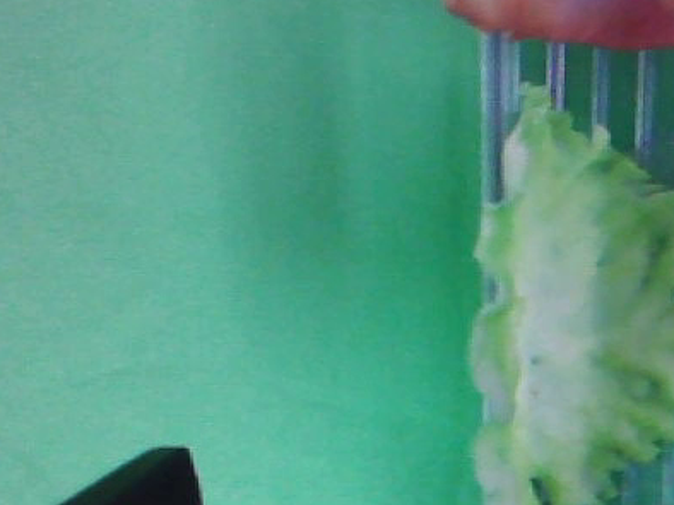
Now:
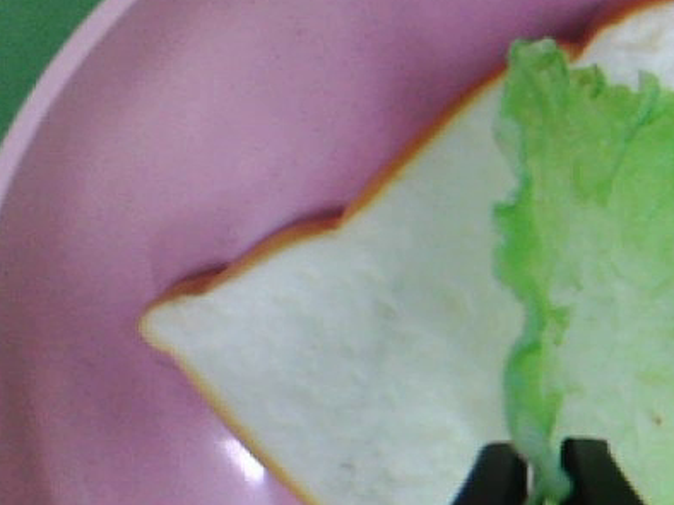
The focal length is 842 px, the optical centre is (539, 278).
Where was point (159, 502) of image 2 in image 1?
out of view
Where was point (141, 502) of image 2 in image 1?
out of view
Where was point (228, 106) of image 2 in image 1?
out of view
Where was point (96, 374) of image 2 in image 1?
out of view
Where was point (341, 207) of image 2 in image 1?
out of view
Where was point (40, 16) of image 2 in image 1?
out of view
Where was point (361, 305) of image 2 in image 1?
out of view
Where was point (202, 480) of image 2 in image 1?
out of view
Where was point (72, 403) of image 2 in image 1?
out of view
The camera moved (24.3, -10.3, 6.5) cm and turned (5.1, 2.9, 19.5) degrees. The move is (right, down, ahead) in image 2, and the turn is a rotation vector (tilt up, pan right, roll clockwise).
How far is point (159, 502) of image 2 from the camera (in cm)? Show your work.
In image 1: out of view, so can't triangulate
Depth ≈ 16.4 cm
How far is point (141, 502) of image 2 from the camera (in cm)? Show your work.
In image 1: out of view, so can't triangulate
Depth ≈ 16.2 cm
